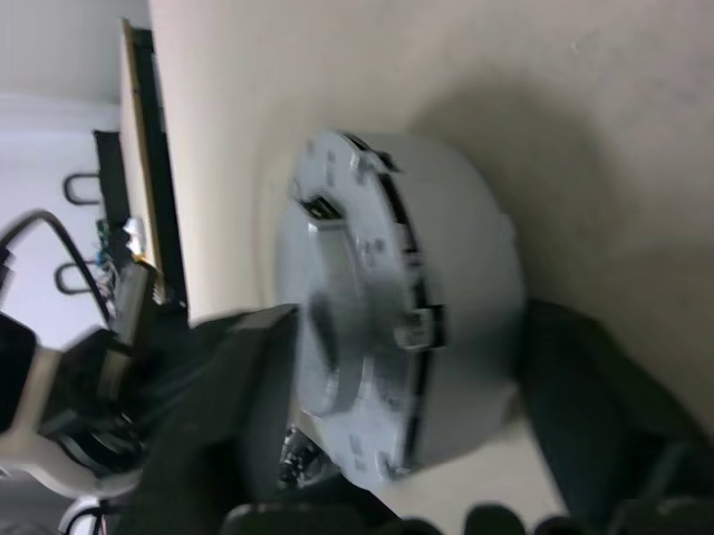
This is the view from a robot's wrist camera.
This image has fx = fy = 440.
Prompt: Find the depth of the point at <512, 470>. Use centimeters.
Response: Looks like 11.4 centimeters.

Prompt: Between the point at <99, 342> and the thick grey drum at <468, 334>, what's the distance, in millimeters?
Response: About 144 millimeters, straight-line.

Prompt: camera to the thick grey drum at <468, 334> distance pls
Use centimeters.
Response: Close to 8.8 centimeters.

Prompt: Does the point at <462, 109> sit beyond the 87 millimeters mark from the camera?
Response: yes

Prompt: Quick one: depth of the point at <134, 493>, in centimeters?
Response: 5.7 centimeters from the camera.

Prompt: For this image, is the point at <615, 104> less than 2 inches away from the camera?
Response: no

